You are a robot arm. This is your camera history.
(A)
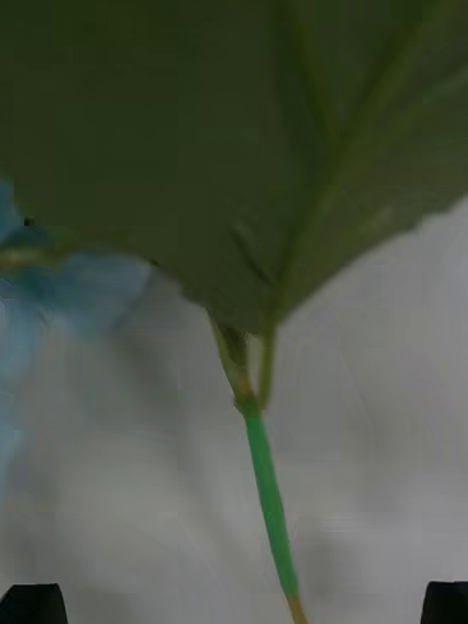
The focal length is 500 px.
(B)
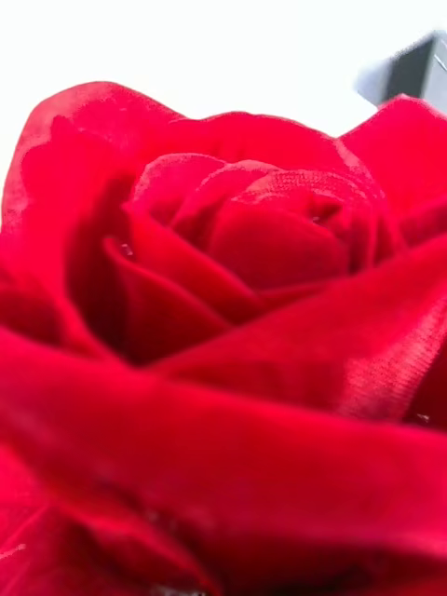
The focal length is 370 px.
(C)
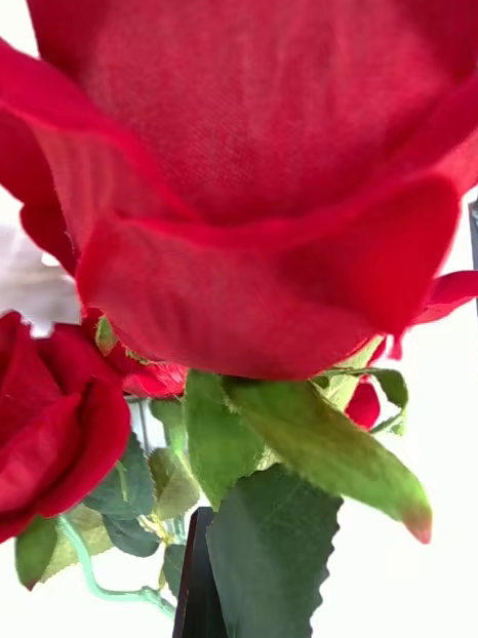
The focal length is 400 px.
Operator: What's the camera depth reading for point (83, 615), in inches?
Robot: approx. 8.2 inches
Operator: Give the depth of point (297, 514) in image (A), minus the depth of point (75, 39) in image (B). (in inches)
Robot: -3.6 inches
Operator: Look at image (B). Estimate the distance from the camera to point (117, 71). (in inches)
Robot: approx. 8.9 inches
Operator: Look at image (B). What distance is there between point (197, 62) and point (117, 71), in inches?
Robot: approx. 2.4 inches
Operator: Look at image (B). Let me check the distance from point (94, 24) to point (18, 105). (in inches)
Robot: approx. 2.8 inches
